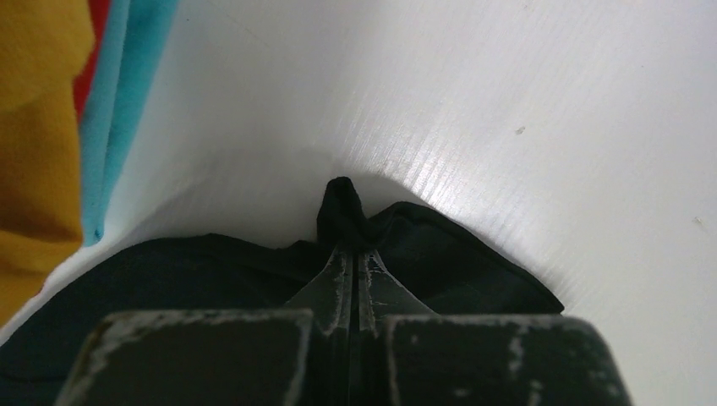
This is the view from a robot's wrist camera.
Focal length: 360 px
The direct distance between the black cloth at (343,203) and point (245,190) works out to 38 mm.
Between point (388,351) and point (245,190), the nearer to the camera turns out to be point (388,351).
Relative to the camera, point (272,19) sits at a depth of 115 mm.
The direct distance between point (95,270) and point (272,19) works out to 118 mm.
